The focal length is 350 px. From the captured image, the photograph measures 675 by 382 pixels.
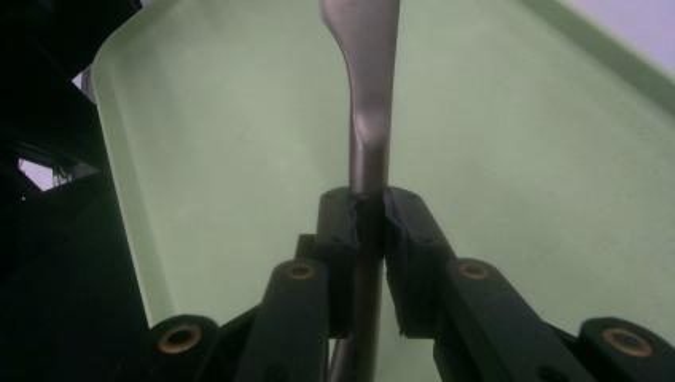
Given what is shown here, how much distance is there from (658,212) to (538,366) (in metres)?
0.134

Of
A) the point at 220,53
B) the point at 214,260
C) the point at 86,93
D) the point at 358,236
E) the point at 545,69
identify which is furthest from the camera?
the point at 86,93

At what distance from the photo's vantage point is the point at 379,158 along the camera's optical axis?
0.081m

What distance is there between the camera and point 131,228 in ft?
0.709

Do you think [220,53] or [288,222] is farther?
[220,53]

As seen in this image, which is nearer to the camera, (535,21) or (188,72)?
(535,21)

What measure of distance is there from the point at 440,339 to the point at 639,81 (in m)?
0.155

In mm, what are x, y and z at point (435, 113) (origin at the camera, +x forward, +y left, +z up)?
(180, -51, 40)

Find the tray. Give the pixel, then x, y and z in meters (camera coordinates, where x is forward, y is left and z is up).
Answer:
(516, 183), at (0.157, -0.082, 0.003)

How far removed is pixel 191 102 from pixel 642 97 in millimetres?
255

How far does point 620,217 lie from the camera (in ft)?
0.457

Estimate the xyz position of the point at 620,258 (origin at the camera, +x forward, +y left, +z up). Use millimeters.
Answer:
(135, -112, -27)

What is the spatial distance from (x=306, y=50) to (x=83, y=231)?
21.3 cm

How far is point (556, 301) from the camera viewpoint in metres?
0.139

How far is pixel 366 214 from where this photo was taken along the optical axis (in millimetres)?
86

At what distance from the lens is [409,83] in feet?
0.626

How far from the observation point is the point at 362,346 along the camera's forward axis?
9.4cm

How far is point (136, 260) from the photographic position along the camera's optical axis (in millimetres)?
205
